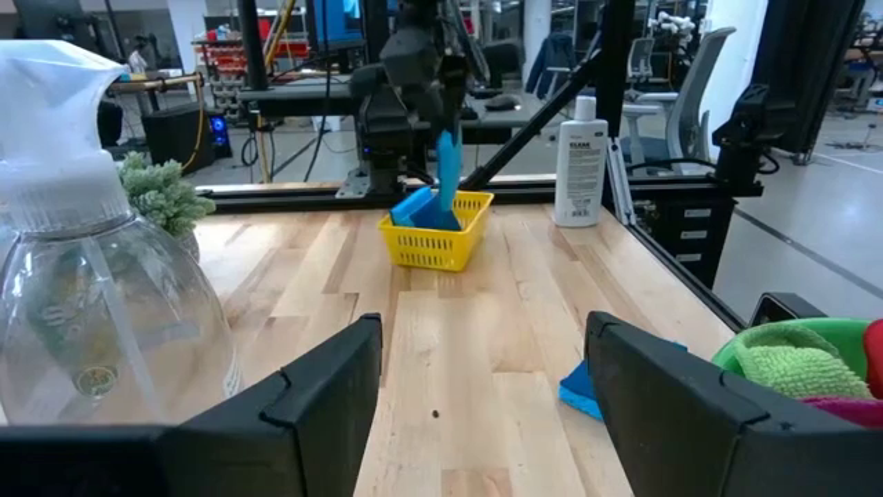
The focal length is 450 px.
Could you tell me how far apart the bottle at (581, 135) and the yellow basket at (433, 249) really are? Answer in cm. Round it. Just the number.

27

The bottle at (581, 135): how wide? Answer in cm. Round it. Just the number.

7

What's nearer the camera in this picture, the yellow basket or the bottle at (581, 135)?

yellow basket

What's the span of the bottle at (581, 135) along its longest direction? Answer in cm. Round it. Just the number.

18

